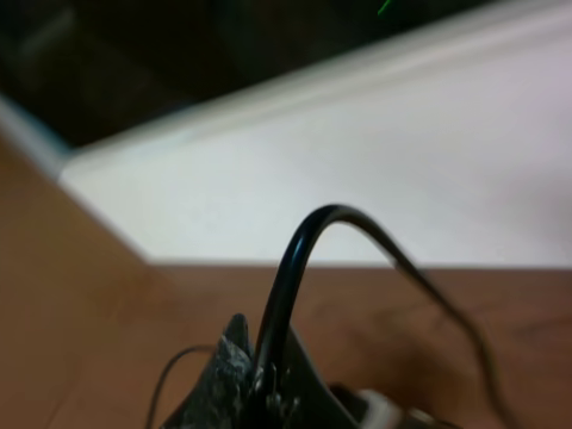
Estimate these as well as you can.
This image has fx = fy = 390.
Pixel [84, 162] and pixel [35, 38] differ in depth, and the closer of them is pixel [35, 38].
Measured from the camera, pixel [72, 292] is 942 millimeters away.
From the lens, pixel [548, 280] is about 583 millimeters away.
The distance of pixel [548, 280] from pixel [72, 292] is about 994 millimeters.
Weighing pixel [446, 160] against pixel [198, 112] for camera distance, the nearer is pixel [446, 160].
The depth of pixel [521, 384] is 512 millimeters.
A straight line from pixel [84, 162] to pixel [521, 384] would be 889 millimeters long.
